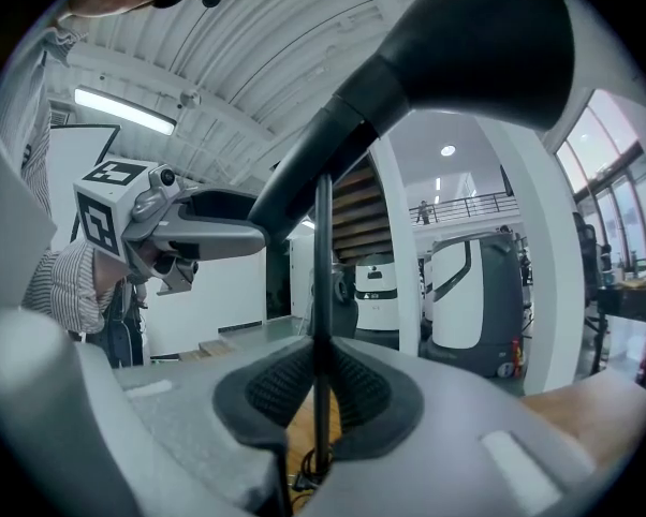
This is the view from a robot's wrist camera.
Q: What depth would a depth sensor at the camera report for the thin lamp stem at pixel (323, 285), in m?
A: 0.10 metres
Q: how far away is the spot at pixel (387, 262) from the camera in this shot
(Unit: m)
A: 1.69 metres
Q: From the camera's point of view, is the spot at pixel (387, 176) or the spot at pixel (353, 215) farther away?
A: the spot at pixel (353, 215)
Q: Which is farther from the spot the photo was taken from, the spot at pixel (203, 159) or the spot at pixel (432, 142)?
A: the spot at pixel (432, 142)
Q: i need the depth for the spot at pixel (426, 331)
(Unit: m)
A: 1.68 metres
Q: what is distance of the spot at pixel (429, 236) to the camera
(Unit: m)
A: 5.34 metres
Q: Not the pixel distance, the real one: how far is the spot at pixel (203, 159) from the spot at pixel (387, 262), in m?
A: 2.88 metres
